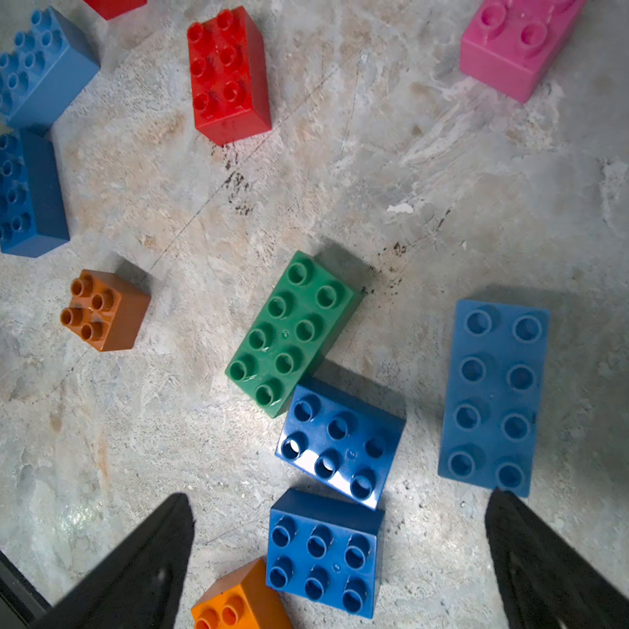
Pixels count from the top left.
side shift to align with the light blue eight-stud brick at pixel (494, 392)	6.0 centimeters right.
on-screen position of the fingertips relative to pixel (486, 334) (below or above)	Below.
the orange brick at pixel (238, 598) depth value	15.8 centimeters.
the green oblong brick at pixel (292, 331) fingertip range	7.5 centimeters.
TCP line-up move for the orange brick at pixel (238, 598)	4.1 centimeters left, then 9.0 centimeters down.
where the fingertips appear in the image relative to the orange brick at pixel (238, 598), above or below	Above.
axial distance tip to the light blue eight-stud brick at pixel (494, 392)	4.2 centimeters.
